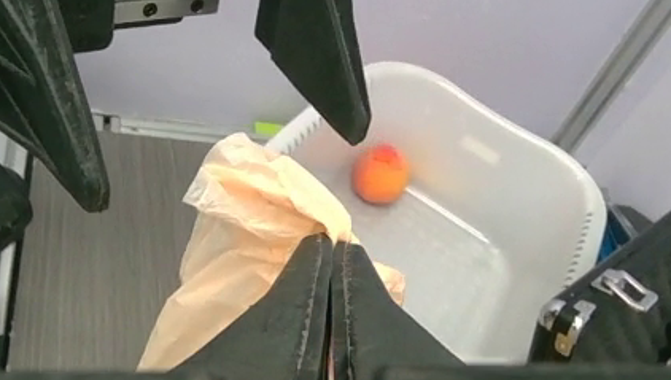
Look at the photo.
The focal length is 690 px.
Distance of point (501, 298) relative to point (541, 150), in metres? 0.17 metres
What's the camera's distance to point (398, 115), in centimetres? 77 centimetres
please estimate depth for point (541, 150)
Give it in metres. 0.74 metres
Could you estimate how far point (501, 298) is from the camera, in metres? 0.75 metres
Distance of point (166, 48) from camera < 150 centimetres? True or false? true
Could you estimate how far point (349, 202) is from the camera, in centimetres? 78 centimetres
